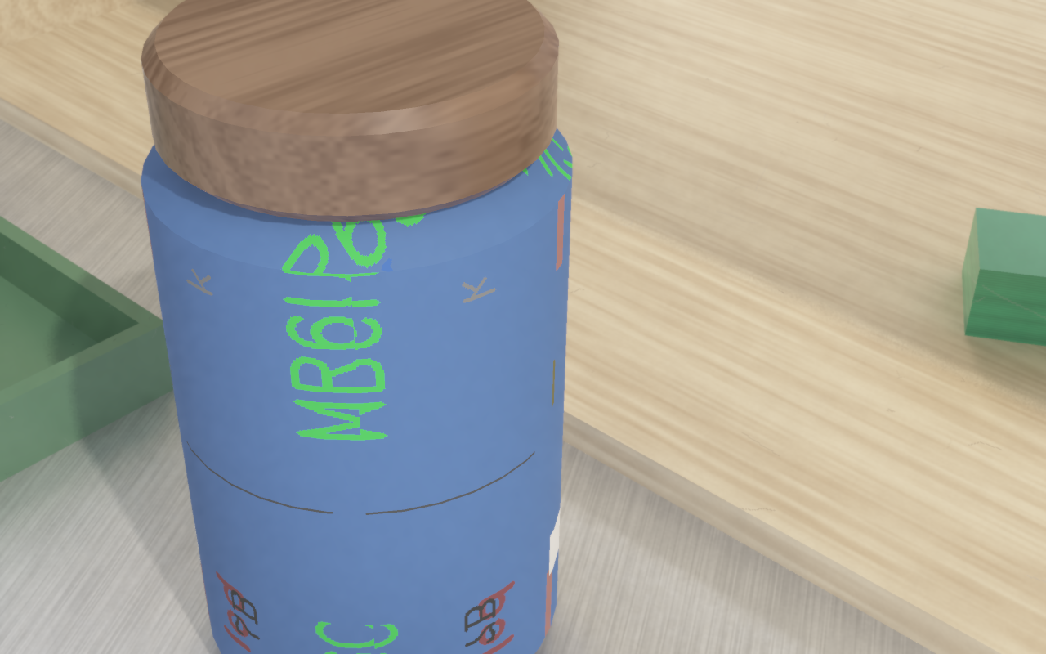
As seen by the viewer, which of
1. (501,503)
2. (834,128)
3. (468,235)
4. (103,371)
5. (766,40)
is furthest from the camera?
(766,40)

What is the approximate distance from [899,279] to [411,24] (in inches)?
6.98

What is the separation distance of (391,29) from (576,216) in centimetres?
16.8

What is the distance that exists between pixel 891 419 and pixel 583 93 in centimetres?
16.3

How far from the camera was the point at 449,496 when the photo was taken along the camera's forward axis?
205 millimetres

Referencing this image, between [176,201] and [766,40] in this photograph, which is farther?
[766,40]

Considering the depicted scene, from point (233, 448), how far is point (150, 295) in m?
0.148

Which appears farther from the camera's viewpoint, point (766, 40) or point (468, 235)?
point (766, 40)

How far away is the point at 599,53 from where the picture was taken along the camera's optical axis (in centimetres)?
44.1

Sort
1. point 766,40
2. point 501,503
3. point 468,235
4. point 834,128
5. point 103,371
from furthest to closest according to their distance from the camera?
point 766,40
point 834,128
point 103,371
point 501,503
point 468,235

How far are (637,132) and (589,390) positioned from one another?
121mm

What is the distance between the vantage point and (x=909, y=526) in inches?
10.44

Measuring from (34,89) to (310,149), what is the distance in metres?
0.272

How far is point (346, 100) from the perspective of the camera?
17.5 cm

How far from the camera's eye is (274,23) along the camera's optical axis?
19.5 centimetres

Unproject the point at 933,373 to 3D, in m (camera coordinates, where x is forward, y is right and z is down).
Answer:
(0.305, 0.088, 0.010)

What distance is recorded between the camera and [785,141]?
0.394m

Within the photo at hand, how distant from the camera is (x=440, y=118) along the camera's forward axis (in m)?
0.175

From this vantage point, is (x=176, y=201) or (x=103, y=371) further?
(x=103, y=371)

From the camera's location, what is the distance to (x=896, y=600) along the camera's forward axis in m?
0.251

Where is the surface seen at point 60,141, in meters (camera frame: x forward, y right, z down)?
(0.396, -0.128, -0.051)

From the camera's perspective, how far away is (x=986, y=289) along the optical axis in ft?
1.015

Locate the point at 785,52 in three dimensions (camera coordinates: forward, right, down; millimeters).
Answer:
(443, 81, -85)
